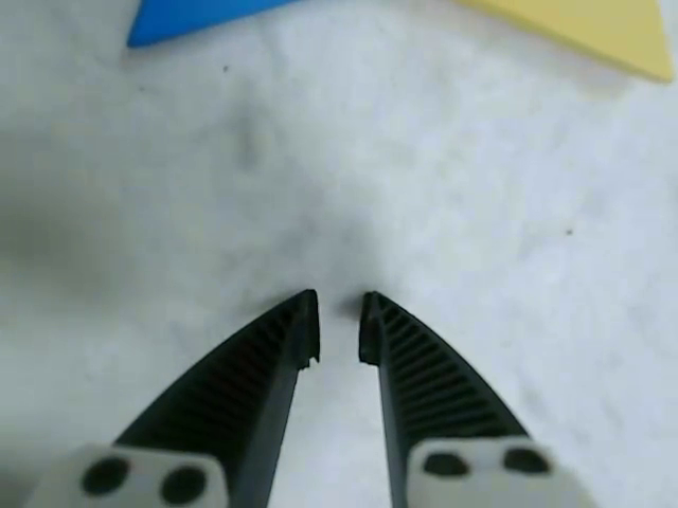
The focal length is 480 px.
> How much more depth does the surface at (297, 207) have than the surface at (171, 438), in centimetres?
3.1 cm
